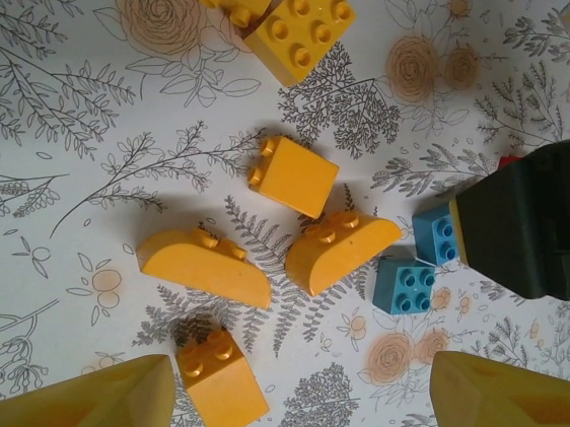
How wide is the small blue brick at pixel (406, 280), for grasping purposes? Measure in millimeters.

34 mm

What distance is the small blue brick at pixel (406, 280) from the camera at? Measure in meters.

0.242 m

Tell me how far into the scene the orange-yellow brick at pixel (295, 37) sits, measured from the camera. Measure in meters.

0.188 m

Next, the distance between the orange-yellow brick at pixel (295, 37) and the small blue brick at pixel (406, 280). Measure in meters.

0.151 m

